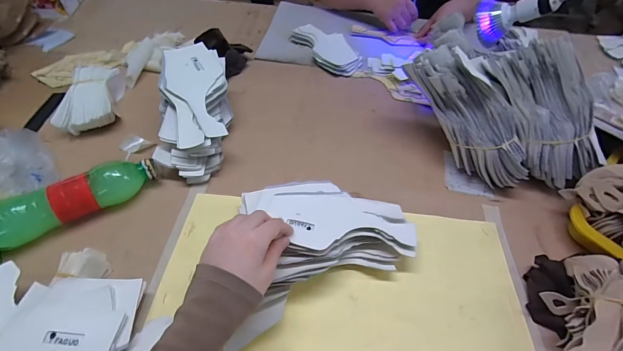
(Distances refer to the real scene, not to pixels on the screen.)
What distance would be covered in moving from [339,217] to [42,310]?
1.094ft

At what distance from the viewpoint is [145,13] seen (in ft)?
2.614

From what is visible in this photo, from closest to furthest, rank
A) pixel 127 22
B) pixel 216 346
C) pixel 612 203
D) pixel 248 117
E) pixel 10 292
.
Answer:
1. pixel 216 346
2. pixel 10 292
3. pixel 612 203
4. pixel 248 117
5. pixel 127 22

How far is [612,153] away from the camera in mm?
521

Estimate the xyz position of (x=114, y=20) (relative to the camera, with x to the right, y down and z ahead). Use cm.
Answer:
(-46.6, -36.7, 76.6)

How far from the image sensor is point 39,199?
1.318 ft

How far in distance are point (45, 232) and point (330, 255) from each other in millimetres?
371

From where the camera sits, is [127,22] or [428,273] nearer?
[428,273]

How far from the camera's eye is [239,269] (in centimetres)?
29.1

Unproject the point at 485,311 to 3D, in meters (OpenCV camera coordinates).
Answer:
(0.210, 0.164, 0.390)

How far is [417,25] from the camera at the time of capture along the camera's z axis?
2.738ft

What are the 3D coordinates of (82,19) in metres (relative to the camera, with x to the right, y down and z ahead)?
(-0.539, -0.367, 0.760)

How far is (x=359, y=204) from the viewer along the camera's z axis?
429 mm

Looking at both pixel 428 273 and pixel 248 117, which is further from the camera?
pixel 248 117

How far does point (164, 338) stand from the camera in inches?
10.52

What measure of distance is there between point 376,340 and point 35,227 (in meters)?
0.441

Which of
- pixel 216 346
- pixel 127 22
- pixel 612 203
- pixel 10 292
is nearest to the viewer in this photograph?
pixel 216 346

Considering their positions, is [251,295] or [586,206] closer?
[251,295]

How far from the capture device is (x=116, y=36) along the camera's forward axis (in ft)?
2.379

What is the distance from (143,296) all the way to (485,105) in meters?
0.520

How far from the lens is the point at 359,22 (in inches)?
32.51

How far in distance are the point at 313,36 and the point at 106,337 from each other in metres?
0.684

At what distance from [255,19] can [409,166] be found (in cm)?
58.5
